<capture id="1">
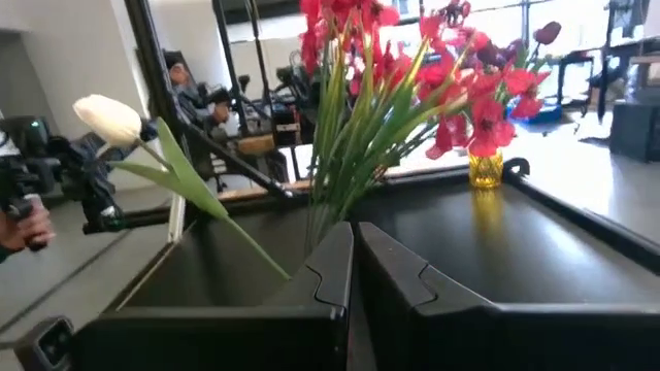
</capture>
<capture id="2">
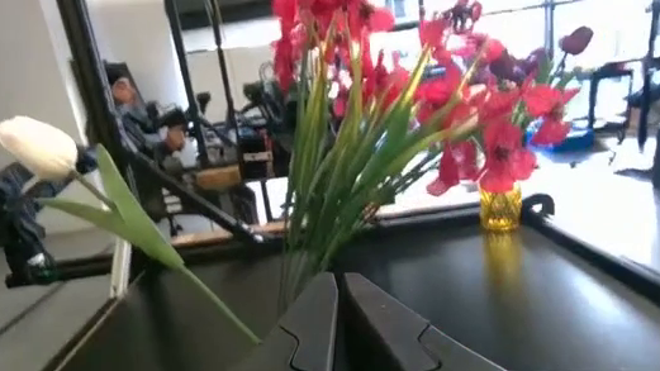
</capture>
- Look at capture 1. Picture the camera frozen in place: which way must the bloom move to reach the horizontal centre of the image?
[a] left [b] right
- b
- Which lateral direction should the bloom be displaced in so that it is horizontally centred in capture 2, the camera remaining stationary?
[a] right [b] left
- a
